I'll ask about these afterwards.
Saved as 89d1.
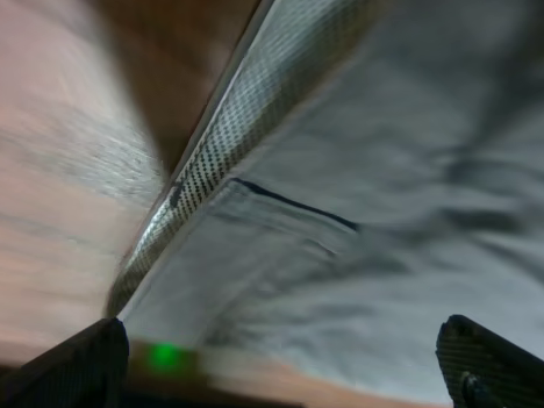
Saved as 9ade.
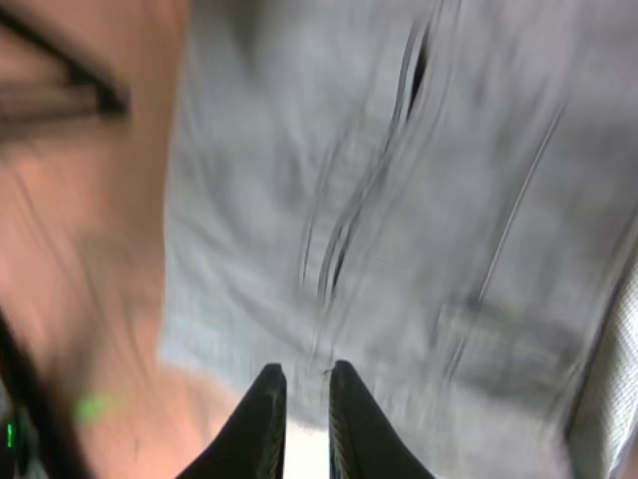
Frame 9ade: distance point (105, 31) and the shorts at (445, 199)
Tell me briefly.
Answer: Close to 0.351 m.
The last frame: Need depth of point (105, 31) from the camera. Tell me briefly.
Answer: It's about 0.383 m away.
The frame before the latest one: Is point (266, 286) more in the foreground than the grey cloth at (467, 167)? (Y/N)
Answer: N
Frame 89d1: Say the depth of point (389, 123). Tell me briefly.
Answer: About 0.099 m.
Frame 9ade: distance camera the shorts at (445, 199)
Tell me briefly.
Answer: Maybe 0.213 m.
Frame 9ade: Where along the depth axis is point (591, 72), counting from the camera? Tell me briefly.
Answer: 0.181 m from the camera.
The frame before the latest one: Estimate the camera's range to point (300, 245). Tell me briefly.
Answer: Somewhere near 0.132 m.
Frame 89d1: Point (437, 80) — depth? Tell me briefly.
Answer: The camera is 0.091 m from point (437, 80).
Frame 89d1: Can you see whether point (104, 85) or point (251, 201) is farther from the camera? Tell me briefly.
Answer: Point (251, 201) lies farther out.
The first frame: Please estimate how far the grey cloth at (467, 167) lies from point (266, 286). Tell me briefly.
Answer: I'd say 0.084 m.
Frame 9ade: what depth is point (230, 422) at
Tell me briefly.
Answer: Around 0.066 m.
